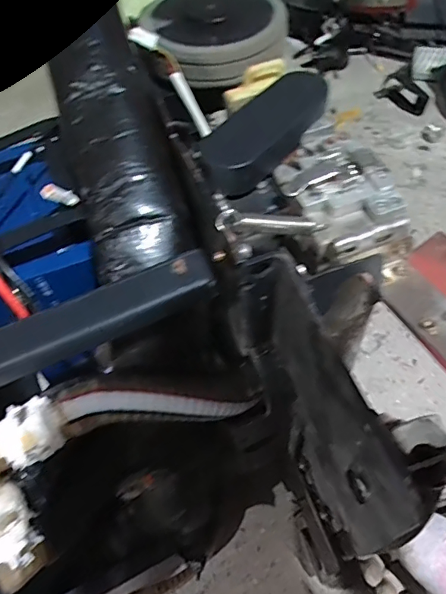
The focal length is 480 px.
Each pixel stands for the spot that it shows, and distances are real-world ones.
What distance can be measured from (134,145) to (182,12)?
225mm

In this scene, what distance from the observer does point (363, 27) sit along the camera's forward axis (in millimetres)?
1057

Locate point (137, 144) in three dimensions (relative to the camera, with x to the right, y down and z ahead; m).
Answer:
(-0.059, -0.105, 0.326)

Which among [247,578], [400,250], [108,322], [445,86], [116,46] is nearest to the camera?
[108,322]

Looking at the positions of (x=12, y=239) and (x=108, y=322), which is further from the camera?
(x=12, y=239)

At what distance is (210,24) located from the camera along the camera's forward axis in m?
0.46

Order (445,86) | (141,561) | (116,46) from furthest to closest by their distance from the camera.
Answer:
1. (445,86)
2. (141,561)
3. (116,46)

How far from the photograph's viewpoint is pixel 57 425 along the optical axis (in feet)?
0.91

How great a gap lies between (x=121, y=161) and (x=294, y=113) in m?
0.13

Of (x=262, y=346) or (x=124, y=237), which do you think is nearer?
(x=124, y=237)

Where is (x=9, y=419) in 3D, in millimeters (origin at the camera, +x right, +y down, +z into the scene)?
(-123, 70, 276)

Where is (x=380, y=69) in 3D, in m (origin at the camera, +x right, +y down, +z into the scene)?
(0.346, -0.499, 1.035)

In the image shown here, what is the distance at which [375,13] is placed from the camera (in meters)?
1.00

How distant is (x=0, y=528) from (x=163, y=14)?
45.6cm

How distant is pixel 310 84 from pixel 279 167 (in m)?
0.07

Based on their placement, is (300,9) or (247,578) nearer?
(247,578)

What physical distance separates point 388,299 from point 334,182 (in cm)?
8.6

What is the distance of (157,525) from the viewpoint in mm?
388

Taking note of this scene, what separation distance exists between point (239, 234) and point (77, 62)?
172 millimetres

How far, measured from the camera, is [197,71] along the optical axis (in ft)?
1.45

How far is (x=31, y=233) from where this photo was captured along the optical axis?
38.1 cm

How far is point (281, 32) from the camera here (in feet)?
1.47

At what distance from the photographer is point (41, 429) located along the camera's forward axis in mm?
273
